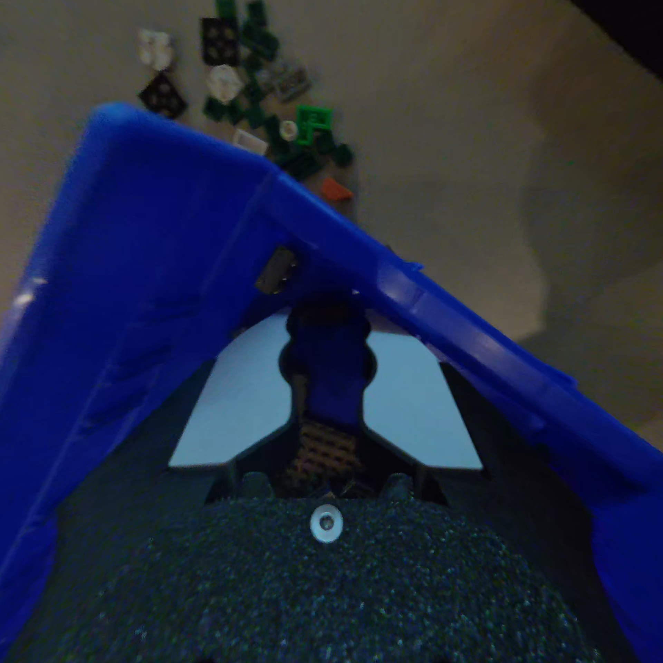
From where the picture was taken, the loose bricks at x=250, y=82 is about 5.1 inches away.
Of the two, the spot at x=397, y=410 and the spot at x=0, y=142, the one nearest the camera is the spot at x=397, y=410.
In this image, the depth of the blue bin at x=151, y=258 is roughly 2.9 inches.
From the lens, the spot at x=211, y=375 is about 3.4 inches away.
